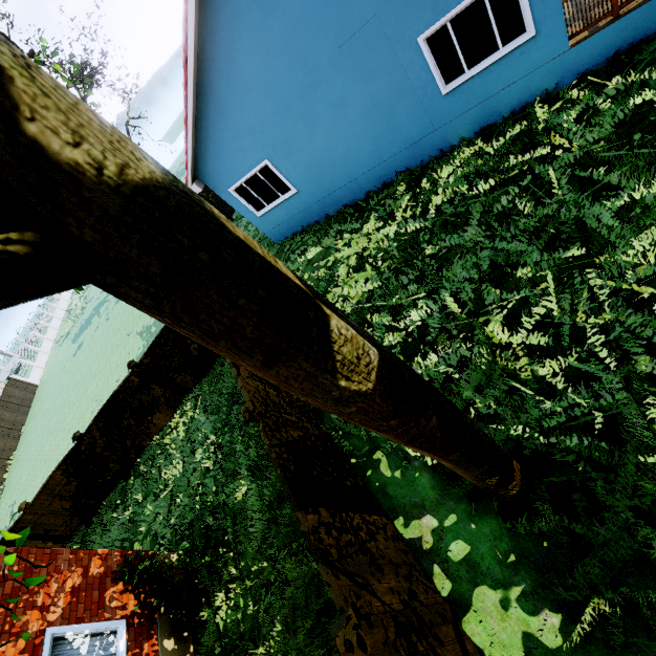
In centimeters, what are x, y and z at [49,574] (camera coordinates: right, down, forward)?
(-555, 492, 669)

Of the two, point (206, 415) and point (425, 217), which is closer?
point (425, 217)

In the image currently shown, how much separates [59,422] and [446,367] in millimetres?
26751

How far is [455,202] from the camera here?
8289mm

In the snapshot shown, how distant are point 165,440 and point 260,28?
12451 mm

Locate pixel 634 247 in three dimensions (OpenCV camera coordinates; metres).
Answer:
(5.08, -1.33, 5.59)

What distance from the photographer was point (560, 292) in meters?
6.07

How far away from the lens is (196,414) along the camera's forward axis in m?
11.5

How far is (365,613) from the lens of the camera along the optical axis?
3.62 meters

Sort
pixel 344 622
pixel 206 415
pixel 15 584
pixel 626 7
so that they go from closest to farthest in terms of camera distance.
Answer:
pixel 344 622 < pixel 15 584 < pixel 626 7 < pixel 206 415

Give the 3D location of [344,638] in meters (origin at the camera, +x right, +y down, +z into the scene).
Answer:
(0.15, 2.90, 3.15)

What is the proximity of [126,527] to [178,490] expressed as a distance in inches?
126

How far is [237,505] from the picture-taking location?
829cm

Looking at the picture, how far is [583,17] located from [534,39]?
86 cm

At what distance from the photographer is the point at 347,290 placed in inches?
364

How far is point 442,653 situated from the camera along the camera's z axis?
3942 mm

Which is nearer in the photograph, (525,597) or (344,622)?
(344,622)

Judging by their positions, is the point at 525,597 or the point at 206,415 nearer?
the point at 525,597

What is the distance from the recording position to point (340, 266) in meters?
10.1

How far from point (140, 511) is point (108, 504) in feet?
9.36

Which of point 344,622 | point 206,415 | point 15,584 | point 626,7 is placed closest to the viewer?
point 344,622

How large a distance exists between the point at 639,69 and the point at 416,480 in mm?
9114

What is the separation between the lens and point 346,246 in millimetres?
10323
